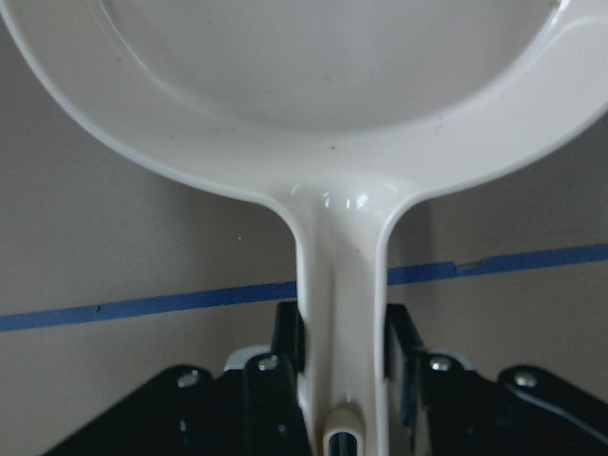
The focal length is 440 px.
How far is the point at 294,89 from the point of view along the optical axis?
0.19 meters

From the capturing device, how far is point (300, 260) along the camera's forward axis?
0.15 m

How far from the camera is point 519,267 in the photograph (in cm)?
22.6

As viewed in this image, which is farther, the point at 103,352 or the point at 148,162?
the point at 103,352

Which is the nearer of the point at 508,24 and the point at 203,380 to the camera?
the point at 203,380

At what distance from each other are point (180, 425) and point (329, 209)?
0.09 meters

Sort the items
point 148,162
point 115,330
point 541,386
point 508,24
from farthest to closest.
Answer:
point 115,330, point 508,24, point 148,162, point 541,386

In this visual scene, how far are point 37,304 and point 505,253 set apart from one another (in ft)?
0.81

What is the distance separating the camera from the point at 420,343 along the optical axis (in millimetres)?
127

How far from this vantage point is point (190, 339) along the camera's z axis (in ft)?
0.78

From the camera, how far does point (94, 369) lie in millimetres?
241

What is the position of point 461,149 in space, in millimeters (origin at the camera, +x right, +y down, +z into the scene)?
(57, -29, 164)

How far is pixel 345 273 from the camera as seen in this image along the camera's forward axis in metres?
0.15

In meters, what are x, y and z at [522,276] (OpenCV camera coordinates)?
(0.111, 0.026, 0.228)

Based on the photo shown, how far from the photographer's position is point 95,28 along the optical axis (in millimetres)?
167

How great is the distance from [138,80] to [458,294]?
182 millimetres

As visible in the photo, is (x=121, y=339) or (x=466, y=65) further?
(x=121, y=339)

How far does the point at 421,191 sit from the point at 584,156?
0.12m

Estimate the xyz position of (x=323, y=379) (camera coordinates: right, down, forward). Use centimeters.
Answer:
(0.5, 5.1, 14.8)

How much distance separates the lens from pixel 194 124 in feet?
0.57

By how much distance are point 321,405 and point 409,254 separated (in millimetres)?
102

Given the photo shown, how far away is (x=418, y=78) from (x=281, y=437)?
0.15m

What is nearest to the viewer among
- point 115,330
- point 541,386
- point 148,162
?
point 541,386
